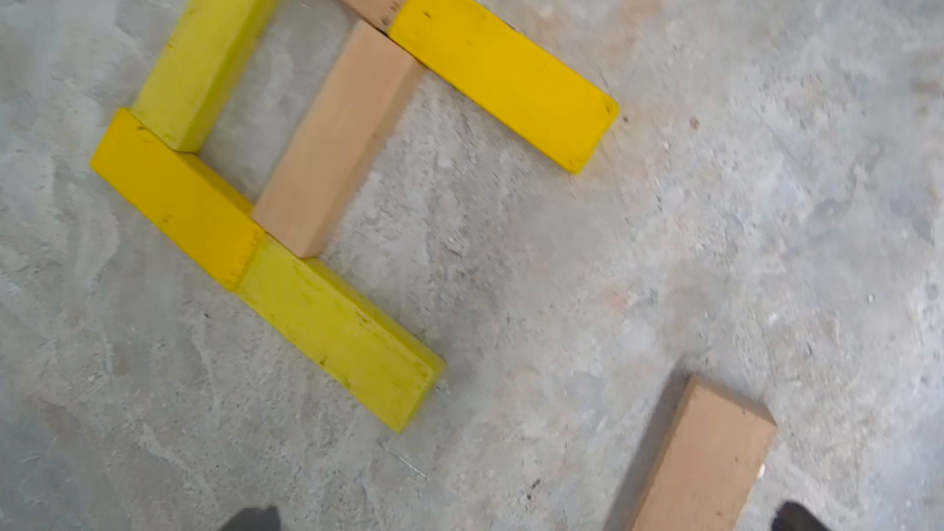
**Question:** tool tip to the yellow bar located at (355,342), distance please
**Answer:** 14.8 centimetres.

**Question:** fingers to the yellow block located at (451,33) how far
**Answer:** 16.5 centimetres.

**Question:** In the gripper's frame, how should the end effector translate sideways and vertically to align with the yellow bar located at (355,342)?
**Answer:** Left by 6.5 centimetres, down by 6.6 centimetres.

